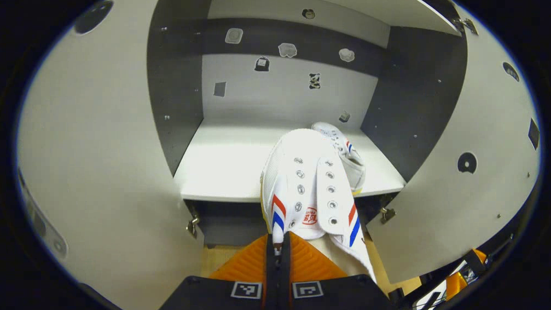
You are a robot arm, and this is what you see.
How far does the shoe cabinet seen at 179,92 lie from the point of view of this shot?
About 274 millimetres.

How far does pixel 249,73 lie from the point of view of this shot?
About 401 millimetres.

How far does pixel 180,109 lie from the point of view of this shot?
About 296 millimetres.

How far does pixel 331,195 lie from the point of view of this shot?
About 147 millimetres.

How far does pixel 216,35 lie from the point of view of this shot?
About 315 millimetres.

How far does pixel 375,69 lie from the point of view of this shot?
About 410 millimetres.

